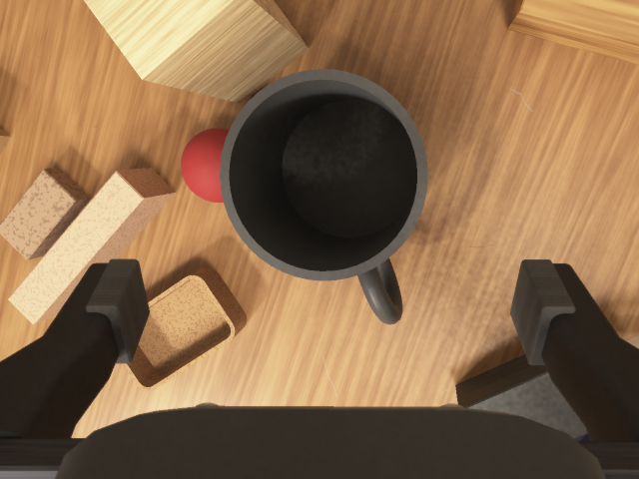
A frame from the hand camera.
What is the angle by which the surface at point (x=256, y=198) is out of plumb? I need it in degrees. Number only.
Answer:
0
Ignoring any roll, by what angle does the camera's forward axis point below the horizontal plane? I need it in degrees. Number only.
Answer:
77
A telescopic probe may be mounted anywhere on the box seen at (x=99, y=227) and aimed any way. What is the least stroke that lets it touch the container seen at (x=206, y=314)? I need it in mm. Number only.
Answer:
32
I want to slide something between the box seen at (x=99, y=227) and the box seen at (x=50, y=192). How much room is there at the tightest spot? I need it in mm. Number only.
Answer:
16
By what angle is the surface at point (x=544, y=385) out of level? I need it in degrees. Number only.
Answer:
0
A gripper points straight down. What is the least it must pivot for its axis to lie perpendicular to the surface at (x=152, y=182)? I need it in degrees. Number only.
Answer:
90
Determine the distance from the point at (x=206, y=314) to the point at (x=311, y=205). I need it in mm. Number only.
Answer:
99
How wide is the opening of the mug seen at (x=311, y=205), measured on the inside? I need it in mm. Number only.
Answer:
82
